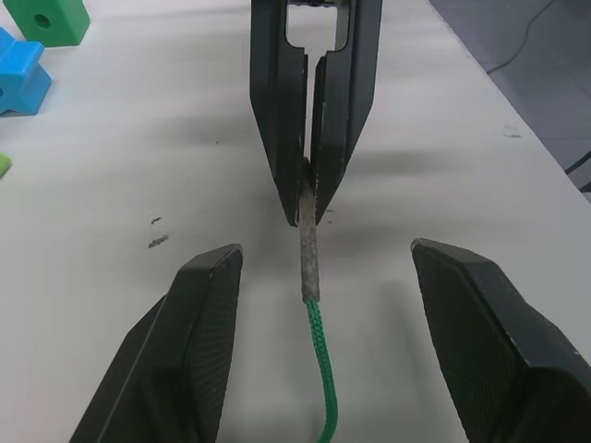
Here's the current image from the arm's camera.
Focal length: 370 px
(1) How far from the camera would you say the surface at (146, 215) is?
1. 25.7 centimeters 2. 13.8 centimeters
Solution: 2
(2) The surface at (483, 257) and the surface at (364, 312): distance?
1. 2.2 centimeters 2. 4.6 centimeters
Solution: 2
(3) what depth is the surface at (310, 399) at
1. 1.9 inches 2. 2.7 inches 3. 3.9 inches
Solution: 3
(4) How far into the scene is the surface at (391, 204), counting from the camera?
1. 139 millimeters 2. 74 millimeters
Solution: 1
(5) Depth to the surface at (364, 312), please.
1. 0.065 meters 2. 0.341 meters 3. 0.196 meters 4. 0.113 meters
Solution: 4
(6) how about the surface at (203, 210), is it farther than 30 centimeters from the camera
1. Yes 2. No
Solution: 2
